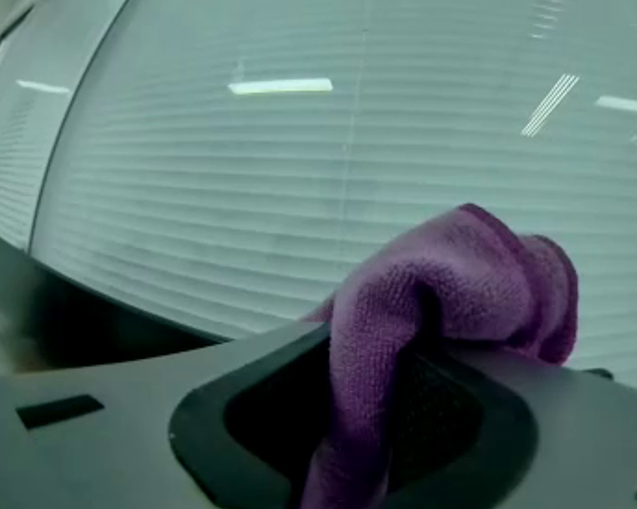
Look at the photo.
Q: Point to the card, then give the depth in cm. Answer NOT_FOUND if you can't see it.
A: NOT_FOUND
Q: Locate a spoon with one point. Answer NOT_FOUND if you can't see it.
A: NOT_FOUND
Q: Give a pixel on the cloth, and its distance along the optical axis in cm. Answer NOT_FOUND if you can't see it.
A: x=445, y=274, 7.7cm
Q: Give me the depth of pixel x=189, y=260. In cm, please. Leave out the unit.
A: 34.2
